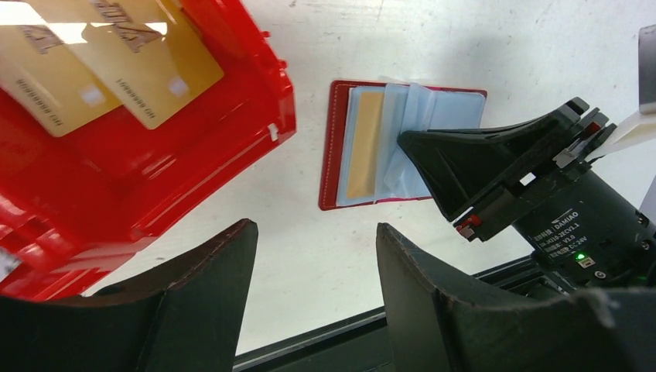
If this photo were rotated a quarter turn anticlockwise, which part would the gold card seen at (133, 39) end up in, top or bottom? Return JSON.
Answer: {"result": "bottom"}
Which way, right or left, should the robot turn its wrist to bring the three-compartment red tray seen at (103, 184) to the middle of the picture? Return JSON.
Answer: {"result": "left"}
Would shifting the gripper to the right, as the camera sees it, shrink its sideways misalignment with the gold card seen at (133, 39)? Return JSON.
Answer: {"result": "no"}
